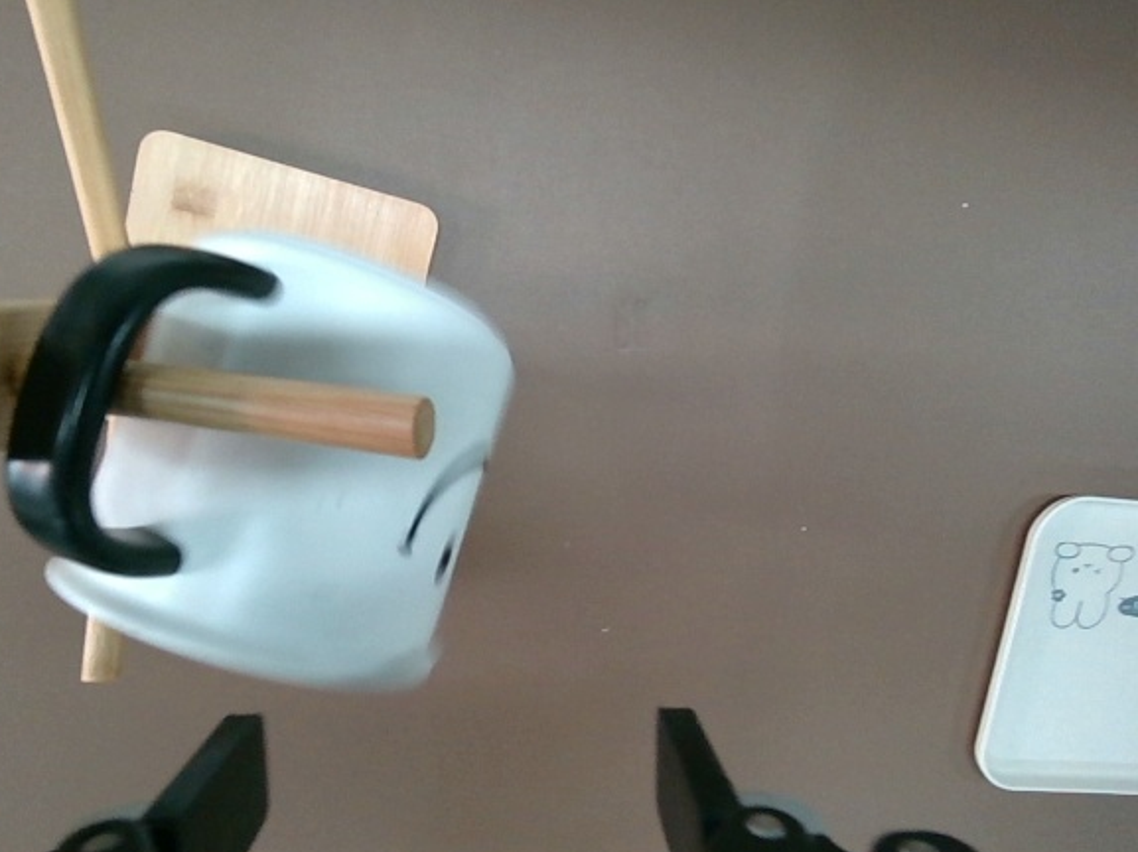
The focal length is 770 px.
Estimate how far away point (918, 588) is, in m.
0.512
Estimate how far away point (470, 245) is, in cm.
43.4
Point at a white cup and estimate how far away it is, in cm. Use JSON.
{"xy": [320, 549], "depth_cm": 14.5}
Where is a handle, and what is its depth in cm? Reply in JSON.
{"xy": [93, 330], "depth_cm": 11.5}
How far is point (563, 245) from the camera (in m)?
0.440
